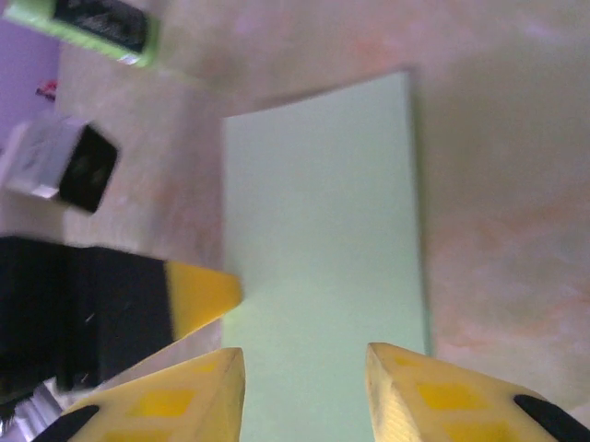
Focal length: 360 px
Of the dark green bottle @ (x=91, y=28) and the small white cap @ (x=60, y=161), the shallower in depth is the small white cap.
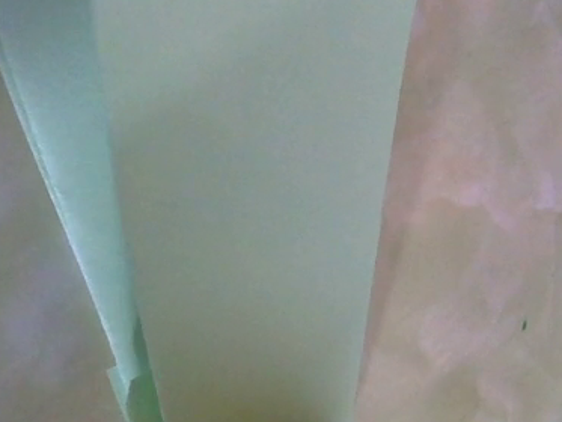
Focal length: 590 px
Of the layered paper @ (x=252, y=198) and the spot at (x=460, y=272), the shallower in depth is the layered paper @ (x=252, y=198).
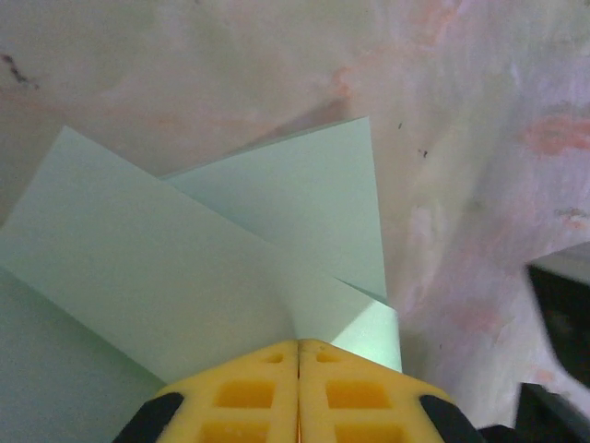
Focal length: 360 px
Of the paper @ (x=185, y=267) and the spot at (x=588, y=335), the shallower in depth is the paper @ (x=185, y=267).
